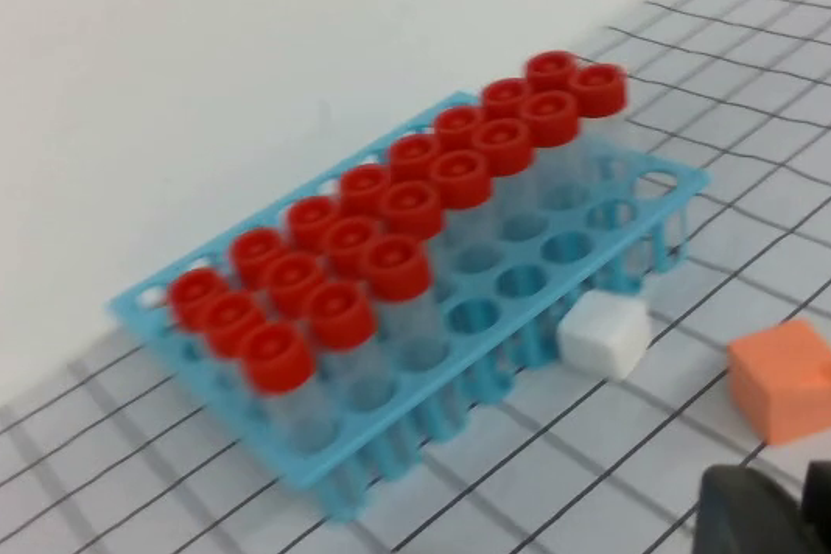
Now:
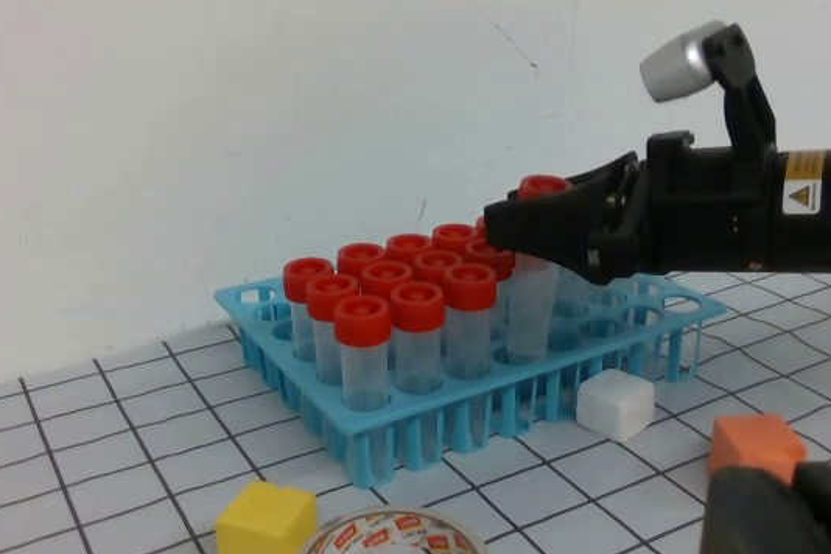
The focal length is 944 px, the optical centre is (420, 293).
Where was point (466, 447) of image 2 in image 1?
[444, 434]
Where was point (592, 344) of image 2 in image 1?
[563, 276]
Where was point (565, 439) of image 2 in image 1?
[557, 391]
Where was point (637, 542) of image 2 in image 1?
[669, 525]
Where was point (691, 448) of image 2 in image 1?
[704, 369]
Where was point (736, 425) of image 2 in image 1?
[754, 347]
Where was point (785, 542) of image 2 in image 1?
on the gripper
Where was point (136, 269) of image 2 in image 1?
[13, 296]
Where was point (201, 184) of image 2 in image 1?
[55, 176]
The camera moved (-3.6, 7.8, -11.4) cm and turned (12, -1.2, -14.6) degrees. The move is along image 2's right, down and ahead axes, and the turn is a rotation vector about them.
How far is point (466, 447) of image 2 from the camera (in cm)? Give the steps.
Match in image 1: (444, 434)
Lens distortion: small
With the camera's turn undone = (444, 434) rotated by (-12, 1.2, 14.6) degrees = (401, 648)
Disparity in y = 648 - 447 = 201 px
Pixels from centre = 648 - 293 = 355 px
Depth = (focal length * move down - pixels from centre * move ahead) / disparity = (944 * 7.8 - 355 * (-11.4)) / 201 = (7363.2 - (-4047)) / 201 = 11410.2 / 201 = 56.8 cm
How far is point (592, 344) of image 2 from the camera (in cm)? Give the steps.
Match in image 1: (563, 276)
Lens distortion: small
With the camera's turn undone = (563, 276) rotated by (-12, 1.2, 14.6) degrees = (561, 515)
Disparity in y = 515 - 344 = 171 px
Pixels from centre = 515 - 293 = 222 px
Depth = (focal length * move down - pixels from centre * move ahead) / disparity = (944 * 7.8 - 222 * (-11.4)) / 171 = (7363.2 - (-2530.8)) / 171 = 9894 / 171 = 57.9 cm
